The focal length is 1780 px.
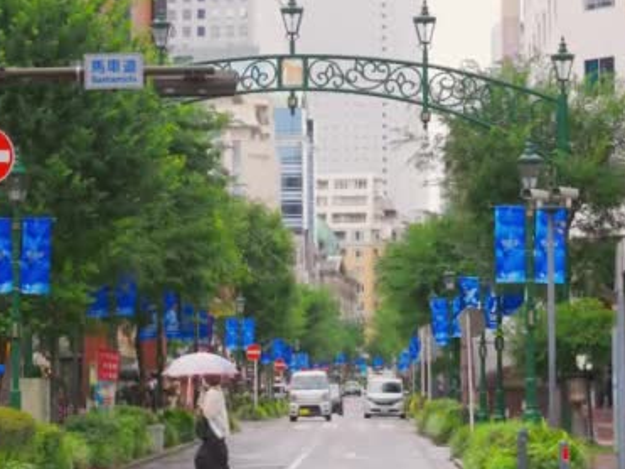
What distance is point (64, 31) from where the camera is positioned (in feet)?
102

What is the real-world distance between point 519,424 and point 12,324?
8.73 metres

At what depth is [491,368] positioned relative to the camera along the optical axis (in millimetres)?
64116

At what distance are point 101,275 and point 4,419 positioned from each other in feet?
39.5

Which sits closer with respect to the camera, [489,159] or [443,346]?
[489,159]

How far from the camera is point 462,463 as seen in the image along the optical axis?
109 ft

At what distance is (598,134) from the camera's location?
133 feet

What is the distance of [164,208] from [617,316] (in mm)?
13223

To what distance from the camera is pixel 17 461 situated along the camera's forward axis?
27.2 m

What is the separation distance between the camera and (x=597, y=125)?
1599 inches

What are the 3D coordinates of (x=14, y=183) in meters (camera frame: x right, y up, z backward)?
(-4.84, 0.83, -28.76)

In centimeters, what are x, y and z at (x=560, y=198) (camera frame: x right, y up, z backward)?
(466, 68, -3370)

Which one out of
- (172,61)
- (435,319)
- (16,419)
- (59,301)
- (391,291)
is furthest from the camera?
(391,291)

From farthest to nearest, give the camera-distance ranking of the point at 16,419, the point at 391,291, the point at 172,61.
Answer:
the point at 391,291 > the point at 172,61 > the point at 16,419

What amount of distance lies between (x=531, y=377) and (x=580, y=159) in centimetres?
821

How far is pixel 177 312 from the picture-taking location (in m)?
51.4

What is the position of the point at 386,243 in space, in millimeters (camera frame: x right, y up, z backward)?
(3268, -410, -78733)

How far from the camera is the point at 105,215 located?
1301 inches

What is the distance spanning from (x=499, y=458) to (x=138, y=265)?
14542 mm

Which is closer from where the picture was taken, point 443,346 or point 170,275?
point 170,275

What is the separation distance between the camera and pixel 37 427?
28.3 metres

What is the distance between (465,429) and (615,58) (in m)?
41.9
